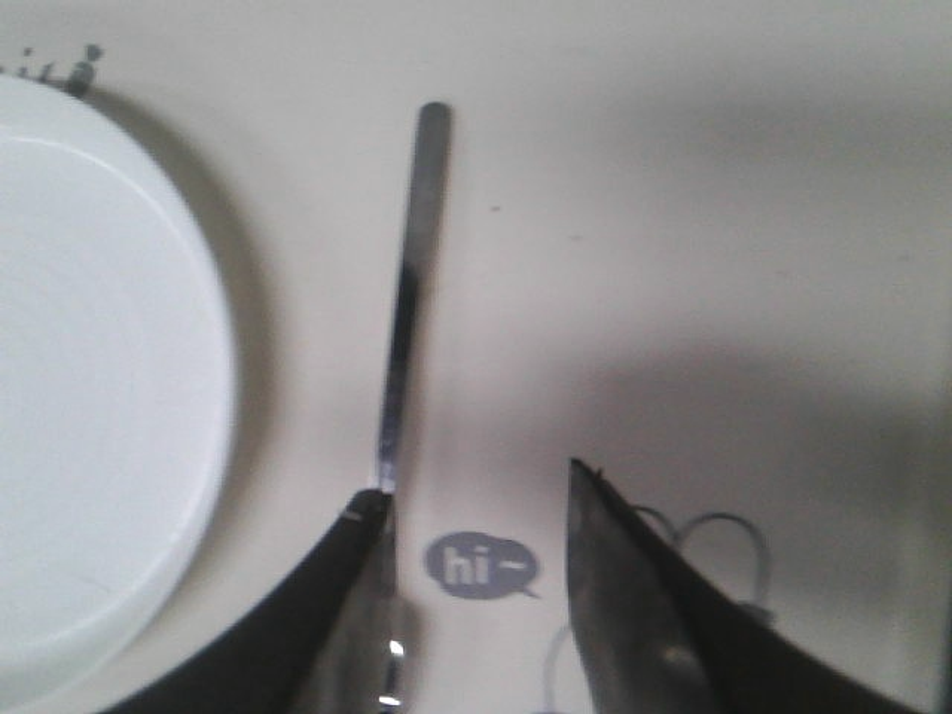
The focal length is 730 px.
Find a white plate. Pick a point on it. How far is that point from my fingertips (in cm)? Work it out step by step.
Where the fingertips would meet: at (490, 540), depth ≈ 11.7 cm
White plate: at (116, 357), depth ≈ 21.3 cm
Forward = object depth - fingertip depth = 21.3 - 11.7 = 9.6 cm
Right of the fingertips ≈ -10.6 cm
Down from the fingertips ≈ -2.7 cm
Straight-line distance = √(forward² + right² + down²) = √(9.6² + (-10.6)² + (-2.7)²) = 14.6 cm
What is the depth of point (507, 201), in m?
0.199
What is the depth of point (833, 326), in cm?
18.5
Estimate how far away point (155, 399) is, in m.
0.210
